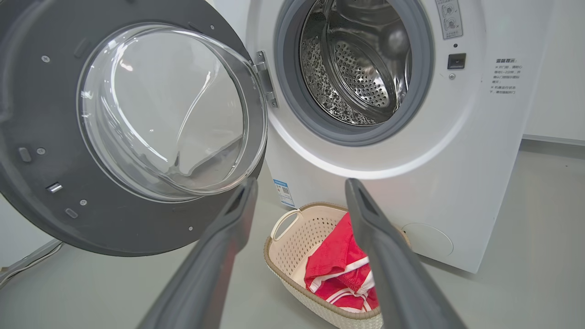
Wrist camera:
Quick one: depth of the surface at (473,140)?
Close to 34.6 cm.
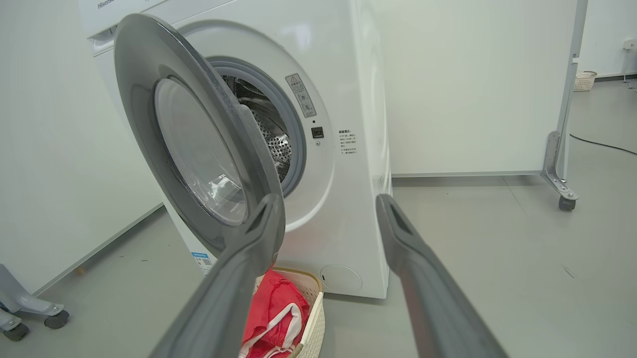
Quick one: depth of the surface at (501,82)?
Close to 82.0 cm.
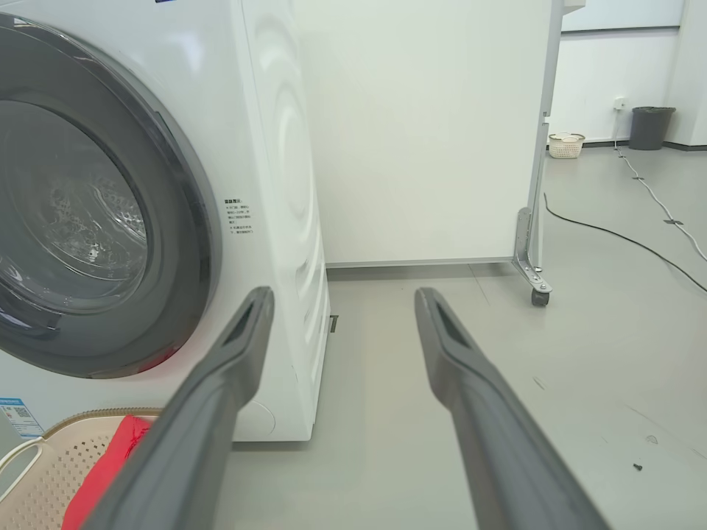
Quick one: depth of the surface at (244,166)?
Close to 43.3 cm.
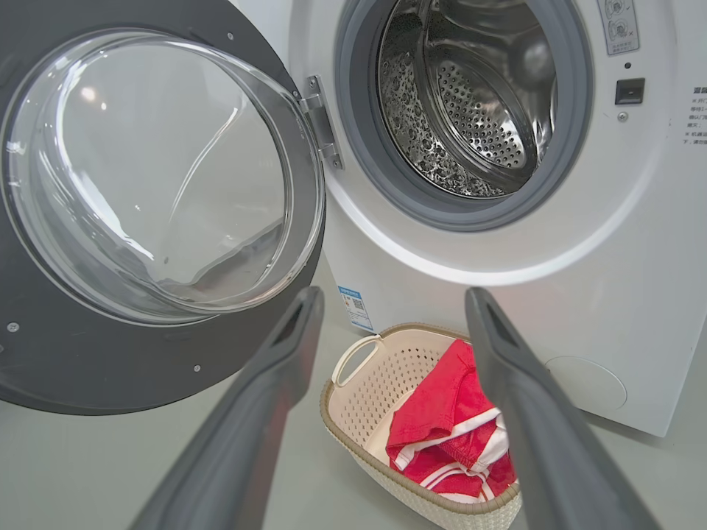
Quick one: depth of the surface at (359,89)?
Close to 49.9 cm.
